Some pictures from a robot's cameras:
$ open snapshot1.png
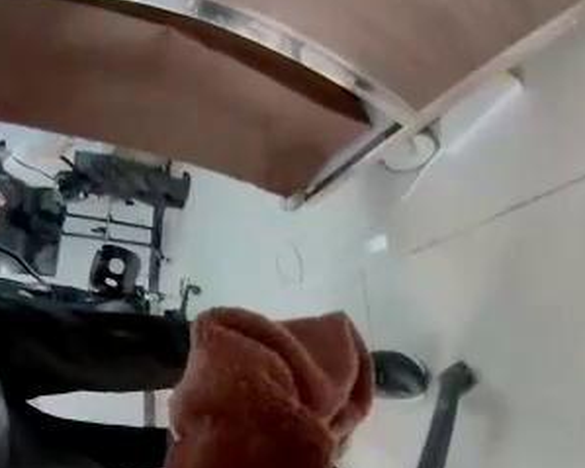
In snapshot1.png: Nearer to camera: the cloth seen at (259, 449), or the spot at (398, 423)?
The cloth seen at (259, 449)
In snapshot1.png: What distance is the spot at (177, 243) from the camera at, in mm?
2155 millimeters
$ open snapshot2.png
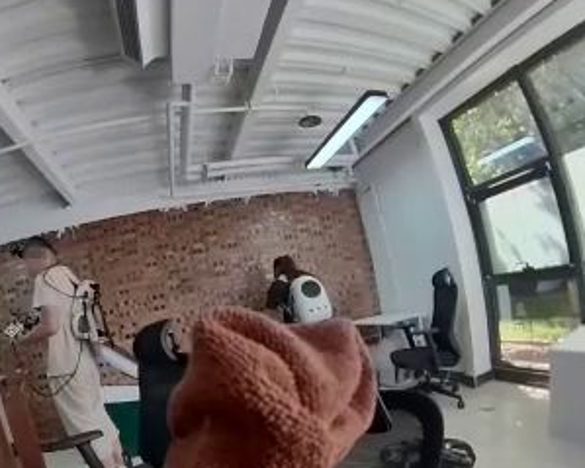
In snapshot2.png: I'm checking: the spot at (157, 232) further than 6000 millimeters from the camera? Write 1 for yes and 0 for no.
0
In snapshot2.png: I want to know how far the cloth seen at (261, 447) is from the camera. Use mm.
55 millimeters
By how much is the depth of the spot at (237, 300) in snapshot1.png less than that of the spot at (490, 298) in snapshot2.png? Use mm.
1486 millimeters
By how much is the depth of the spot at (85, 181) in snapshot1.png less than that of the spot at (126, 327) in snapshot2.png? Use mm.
921 millimeters
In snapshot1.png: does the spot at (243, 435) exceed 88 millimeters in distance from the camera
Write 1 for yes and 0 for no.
0
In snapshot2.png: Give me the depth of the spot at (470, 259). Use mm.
2765 millimeters
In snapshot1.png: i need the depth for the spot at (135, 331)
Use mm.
422 millimeters
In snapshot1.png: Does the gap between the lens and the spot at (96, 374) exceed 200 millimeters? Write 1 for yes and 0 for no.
1
